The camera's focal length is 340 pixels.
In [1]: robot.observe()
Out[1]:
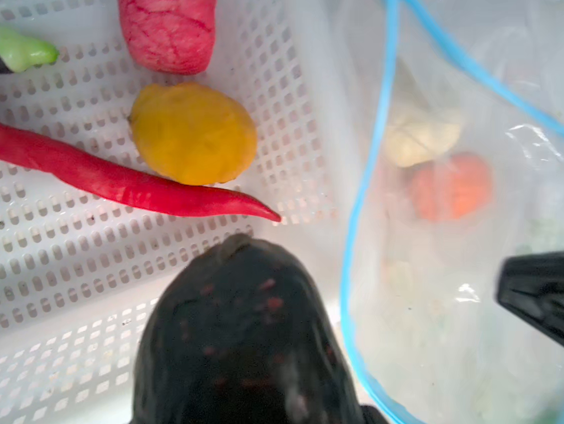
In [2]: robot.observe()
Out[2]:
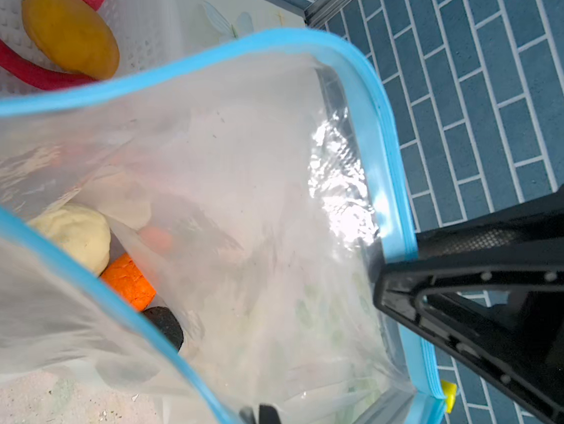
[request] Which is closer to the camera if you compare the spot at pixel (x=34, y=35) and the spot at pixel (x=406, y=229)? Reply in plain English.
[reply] The spot at pixel (x=406, y=229) is closest.
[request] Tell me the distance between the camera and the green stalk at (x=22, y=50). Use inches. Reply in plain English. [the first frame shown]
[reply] I'd estimate 8.4 inches.
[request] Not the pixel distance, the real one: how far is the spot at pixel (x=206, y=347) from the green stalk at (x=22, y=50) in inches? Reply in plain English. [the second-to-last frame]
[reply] They're about 9.8 inches apart.
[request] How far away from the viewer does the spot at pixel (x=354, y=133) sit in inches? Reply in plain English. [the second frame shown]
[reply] The spot at pixel (x=354, y=133) sits about 4.4 inches away.
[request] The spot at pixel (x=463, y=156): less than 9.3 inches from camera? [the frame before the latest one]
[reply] no
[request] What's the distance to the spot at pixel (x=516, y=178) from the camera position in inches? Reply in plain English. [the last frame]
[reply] I'd estimate 22.3 inches.
